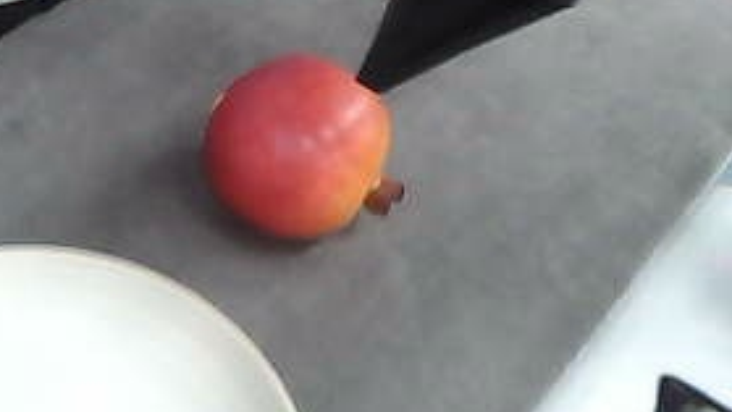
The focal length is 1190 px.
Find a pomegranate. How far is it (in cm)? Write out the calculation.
Location: (292, 137)
Edge pixels: (211, 180), (387, 114)
Span in the image = √((387 − 211)² + (180 − 114)²) = 188 px
Physical span ≈ 8.2 cm
Distance from the camera = focal length × physical span / span in the image = 1190 × 8.2 / 188 = 51.9 cm
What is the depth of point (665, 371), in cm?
52.9
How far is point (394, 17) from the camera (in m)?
0.45
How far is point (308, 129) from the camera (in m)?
0.50
